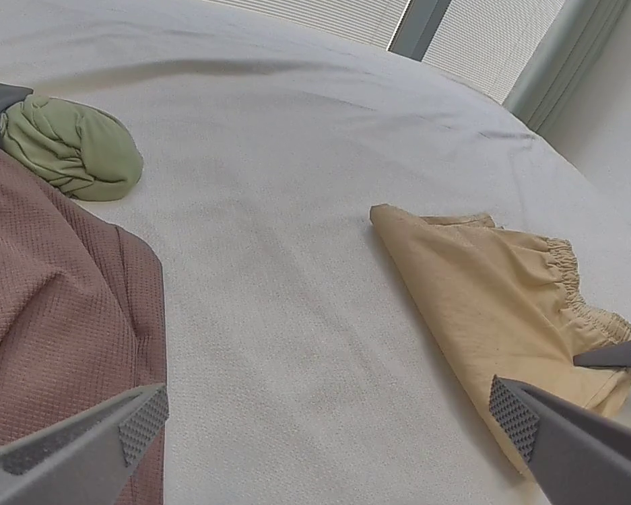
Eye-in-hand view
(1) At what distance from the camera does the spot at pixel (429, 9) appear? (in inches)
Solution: 45.6
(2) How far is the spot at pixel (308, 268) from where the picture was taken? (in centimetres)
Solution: 28.5
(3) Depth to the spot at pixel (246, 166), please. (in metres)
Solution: 0.346
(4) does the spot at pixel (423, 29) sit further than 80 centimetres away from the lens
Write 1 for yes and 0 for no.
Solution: 1
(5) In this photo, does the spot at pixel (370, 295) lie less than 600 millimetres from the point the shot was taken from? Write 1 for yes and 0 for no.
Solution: 1
